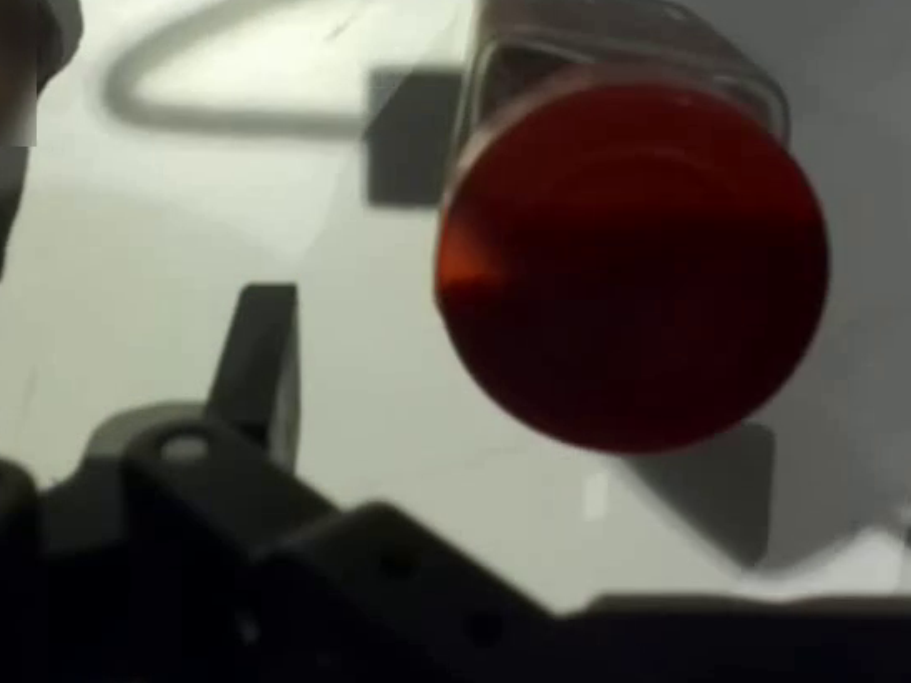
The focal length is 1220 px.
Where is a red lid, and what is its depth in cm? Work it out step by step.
Pixel: (635, 259)
Opposite edges: (437, 265), (826, 265)
Span in pixels = 826 - 437 = 389 px
Real span ~ 4.2 cm
Depth = focal length * real span / span in pixels = 1220 * 4.2 / 389 = 13.2 cm
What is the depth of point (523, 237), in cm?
13.3
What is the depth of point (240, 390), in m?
0.13
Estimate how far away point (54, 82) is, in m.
0.25
